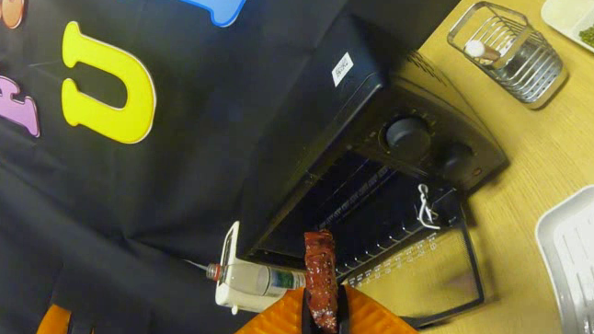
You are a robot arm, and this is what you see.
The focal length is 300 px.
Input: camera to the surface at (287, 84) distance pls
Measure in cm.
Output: 55 cm
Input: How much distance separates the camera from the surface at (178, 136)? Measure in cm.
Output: 65 cm
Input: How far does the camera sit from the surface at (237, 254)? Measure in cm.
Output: 43 cm
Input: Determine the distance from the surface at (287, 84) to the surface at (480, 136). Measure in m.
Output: 0.40 m
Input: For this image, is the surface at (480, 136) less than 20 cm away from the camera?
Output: no
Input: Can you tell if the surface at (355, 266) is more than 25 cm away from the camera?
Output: yes
